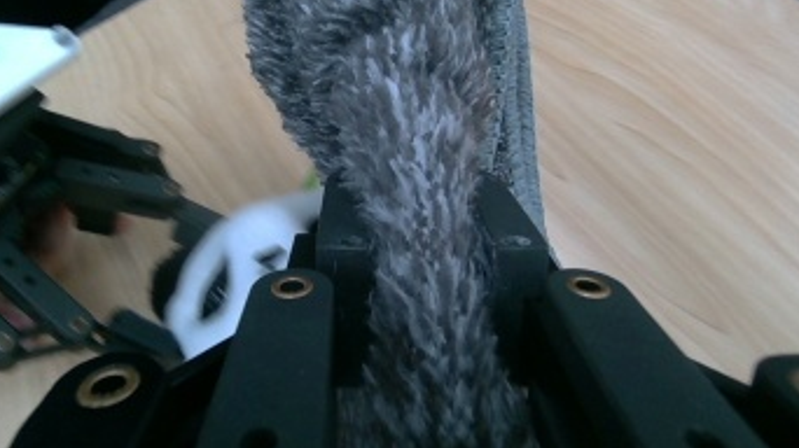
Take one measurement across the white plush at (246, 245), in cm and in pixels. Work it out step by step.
Physical size: about 6.7 cm
Endpoints: (176, 339), (286, 194)
Apparent size = sqrt((286 - 176)^2 + (339 - 194)^2) = 182 px
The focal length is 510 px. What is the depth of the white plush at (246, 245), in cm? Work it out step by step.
Distance = focal length * physical size / apparent size = 510 * 6.7 / 182 = 18.8 cm
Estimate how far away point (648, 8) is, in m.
0.315
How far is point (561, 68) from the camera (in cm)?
30.4
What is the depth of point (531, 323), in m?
0.074
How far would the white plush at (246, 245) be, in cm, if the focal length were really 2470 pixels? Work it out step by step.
Distance = focal length * physical size / apparent size = 2470 * 6.7 / 182 = 90.9 cm
